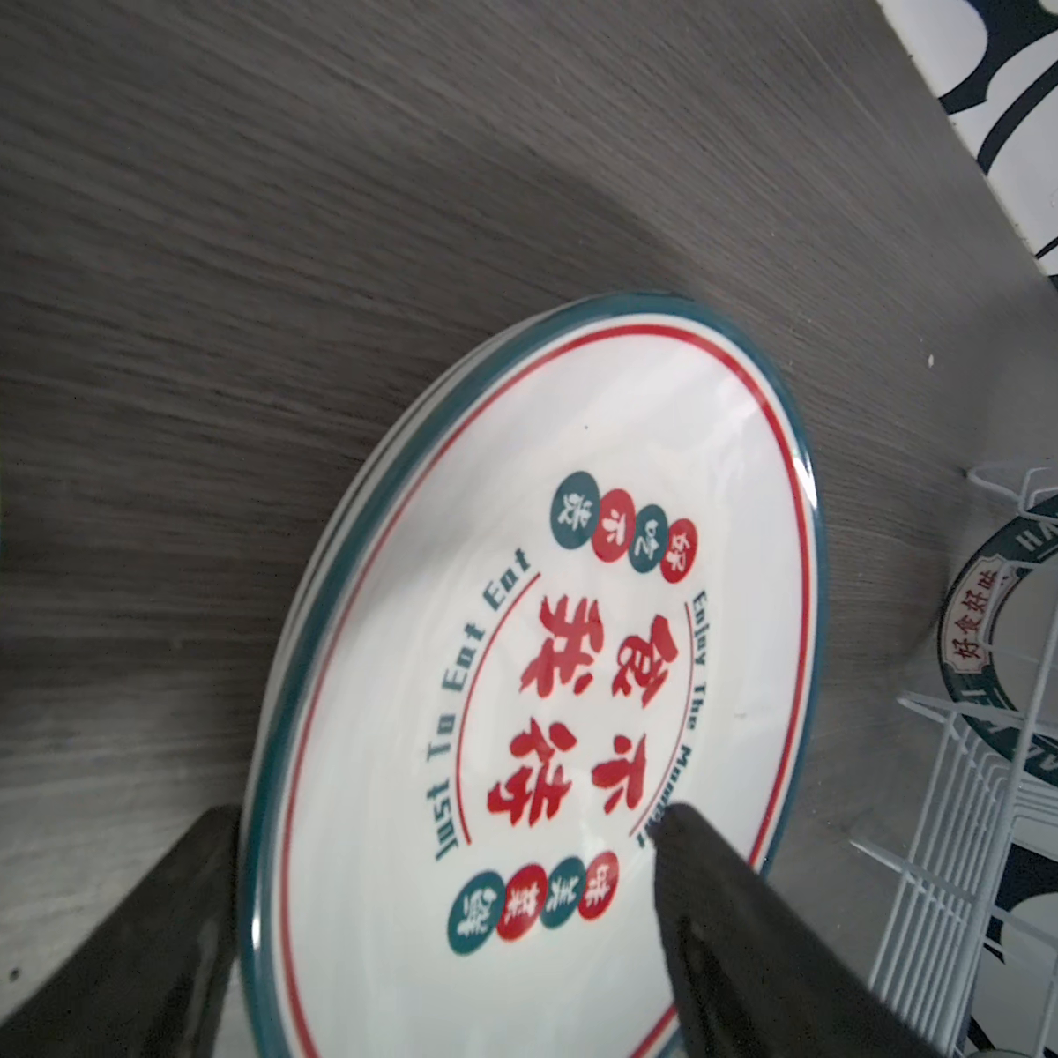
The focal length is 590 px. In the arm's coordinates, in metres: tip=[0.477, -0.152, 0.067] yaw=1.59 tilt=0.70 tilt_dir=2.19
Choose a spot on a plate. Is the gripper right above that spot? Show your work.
Plate: at (548, 655)
Spot straight below the gripper: (357, 769)
Gap right in the image ~ 0.058 m
Gap up in the image ~ 0.009 m
Image right, in the arm's axes = (cos(yaw), sin(yaw)) = (cos(1.59), sin(1.59)) = (-0.019, 1.000)
Image up, in the arm's axes = (-sin(yaw), cos(yaw)) = (-1.000, -0.019)
Move = gap right * image right + gap up * image up = 0.058 * (-0.019, 1.000) + 0.009 * (-1.000, -0.019) = (-0.010, 0.058) m
Goal = tip + move = (0.477, -0.152) + (-0.010, 0.058) = (0.467, -0.094) m
Distance to move = sqrt((-0.010)**2 + 0.058**2) = 0.059 m
Lined up (within 0.02 m)? 0.059 >= 0.02, so no
